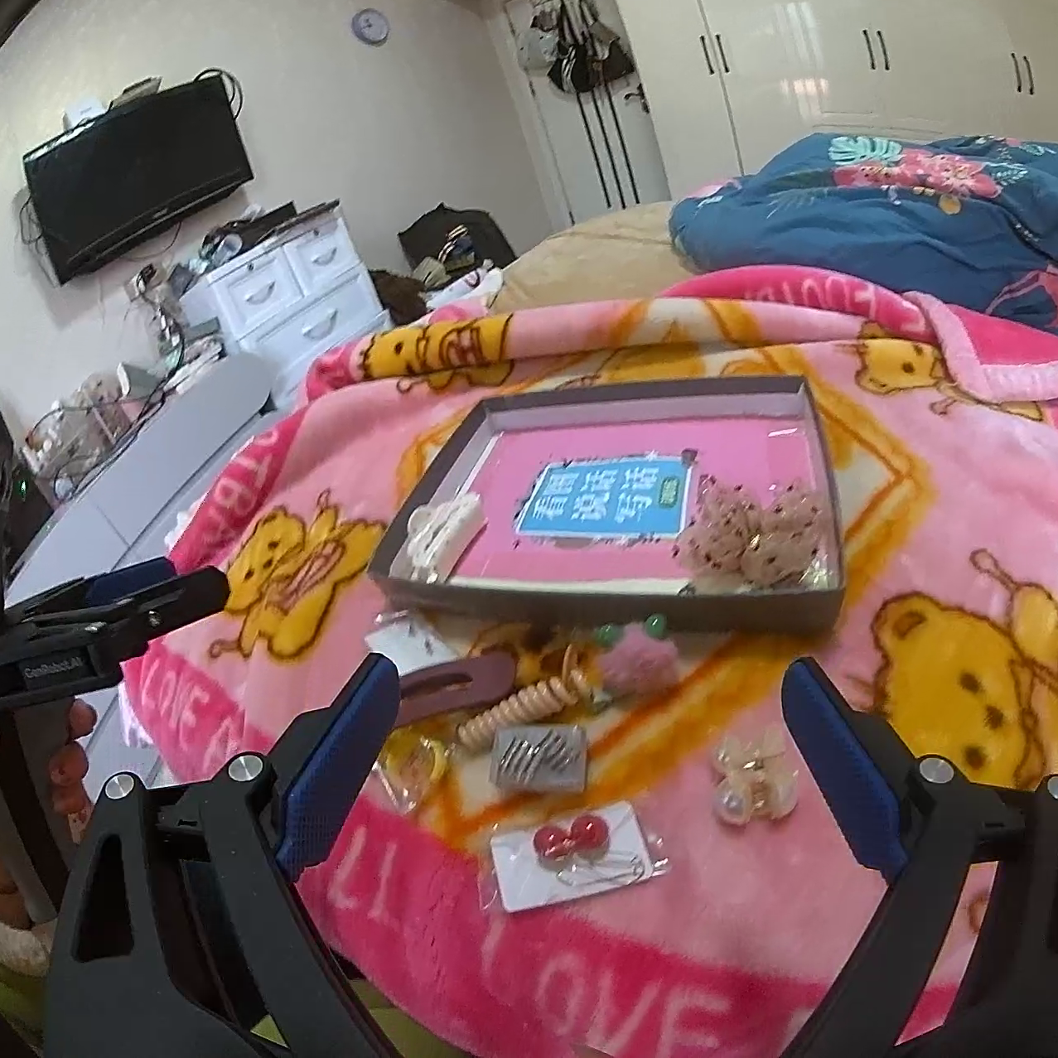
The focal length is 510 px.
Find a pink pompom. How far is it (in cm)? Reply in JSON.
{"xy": [638, 667], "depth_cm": 24.5}
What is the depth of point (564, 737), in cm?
22.7
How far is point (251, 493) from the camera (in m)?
0.491
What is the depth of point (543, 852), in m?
0.191
